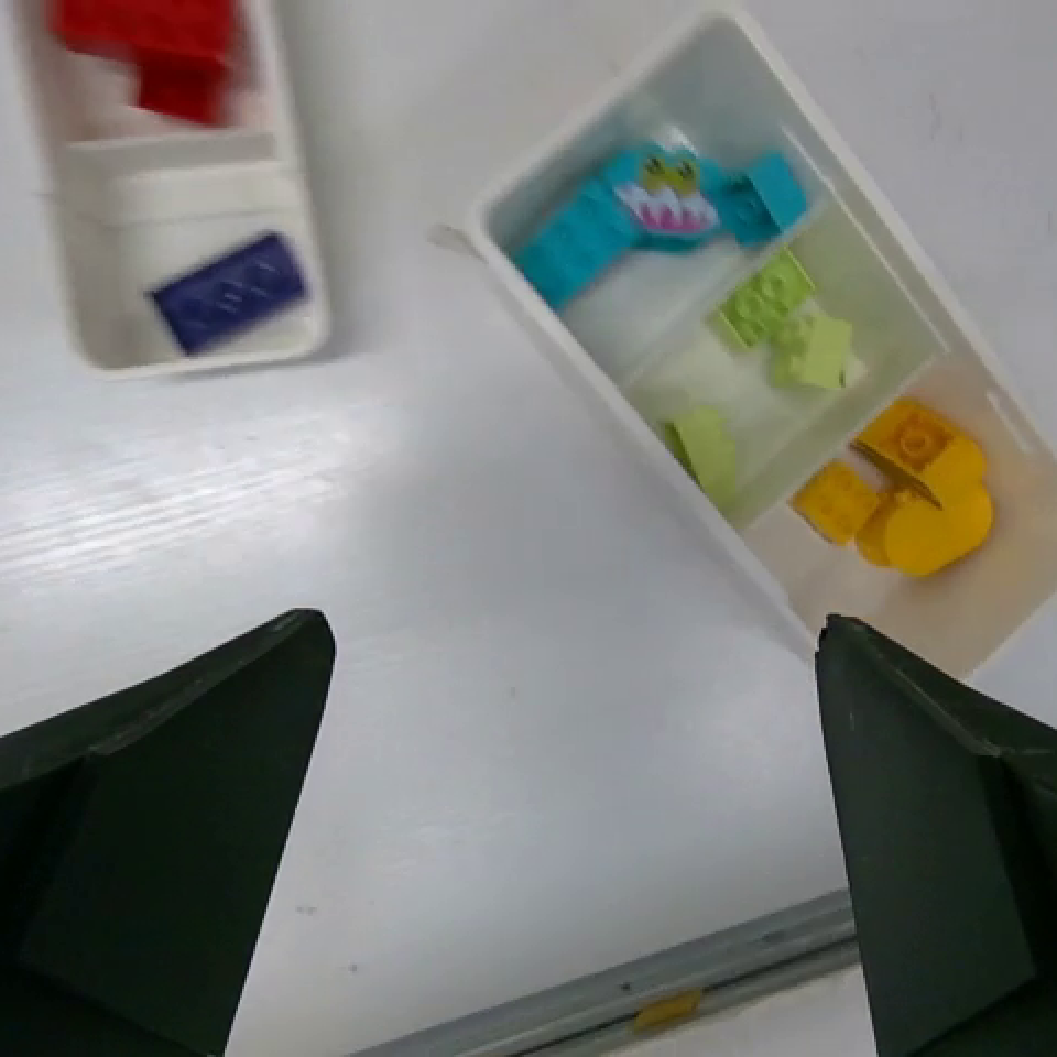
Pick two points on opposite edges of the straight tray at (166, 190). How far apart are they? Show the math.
Actual size ~ 9.8 cm
Edge pixels: (52, 199), (301, 152)
Size in the image = sqrt((301 - 52)**2 + (199 - 152)**2) = 253 px
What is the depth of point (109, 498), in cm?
39.3
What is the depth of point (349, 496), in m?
0.41
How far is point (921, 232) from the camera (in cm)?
45.7
